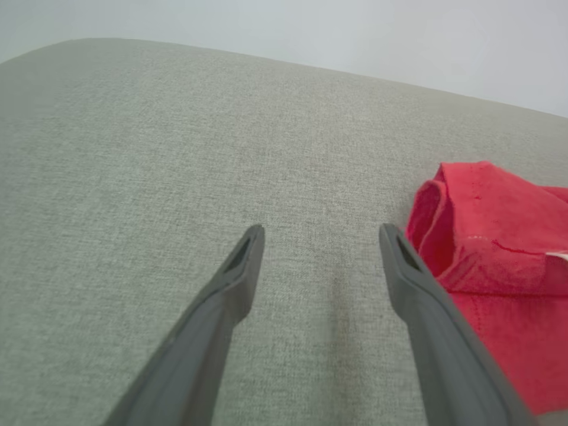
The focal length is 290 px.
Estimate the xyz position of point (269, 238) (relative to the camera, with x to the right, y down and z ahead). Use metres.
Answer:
(-0.007, 0.013, 0.152)

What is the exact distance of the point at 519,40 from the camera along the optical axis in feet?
1.466

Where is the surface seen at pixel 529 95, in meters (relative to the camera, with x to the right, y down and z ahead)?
(0.488, -0.235, 0.505)

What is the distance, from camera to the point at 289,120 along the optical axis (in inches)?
8.95

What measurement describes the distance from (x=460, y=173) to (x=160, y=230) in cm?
15.4

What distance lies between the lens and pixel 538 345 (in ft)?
0.382

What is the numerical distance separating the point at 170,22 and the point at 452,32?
19.12 inches

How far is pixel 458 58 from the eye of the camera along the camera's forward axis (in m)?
0.482

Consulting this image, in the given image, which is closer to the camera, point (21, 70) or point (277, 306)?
point (277, 306)

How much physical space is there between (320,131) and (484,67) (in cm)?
48.2

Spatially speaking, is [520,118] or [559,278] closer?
[559,278]

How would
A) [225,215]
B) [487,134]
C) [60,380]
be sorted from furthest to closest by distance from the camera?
[487,134]
[225,215]
[60,380]

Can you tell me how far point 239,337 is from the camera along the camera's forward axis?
0.124 metres

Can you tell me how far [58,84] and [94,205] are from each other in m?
0.165

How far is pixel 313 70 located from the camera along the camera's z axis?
0.332m

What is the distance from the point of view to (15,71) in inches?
11.02

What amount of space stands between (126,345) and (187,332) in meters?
0.070

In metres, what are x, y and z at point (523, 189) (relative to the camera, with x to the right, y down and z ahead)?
(0.128, -0.012, 0.139)

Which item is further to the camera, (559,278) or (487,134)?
(487,134)

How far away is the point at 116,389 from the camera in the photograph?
0.113 metres

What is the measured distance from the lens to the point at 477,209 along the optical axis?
0.405 feet

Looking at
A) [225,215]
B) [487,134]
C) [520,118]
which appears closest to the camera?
[225,215]

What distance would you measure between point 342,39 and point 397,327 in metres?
0.505
